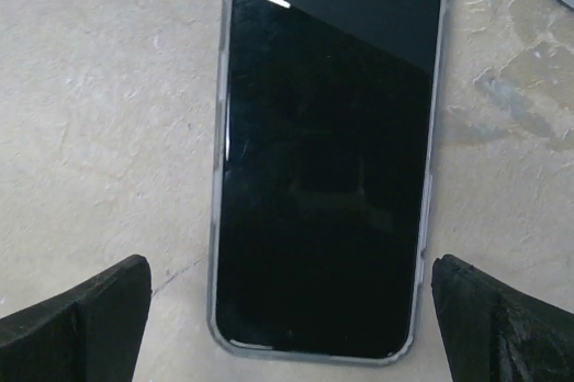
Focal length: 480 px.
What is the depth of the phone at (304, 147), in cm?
16.4
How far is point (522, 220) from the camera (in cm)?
17.2
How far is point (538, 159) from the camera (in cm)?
16.9
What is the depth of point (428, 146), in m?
0.162
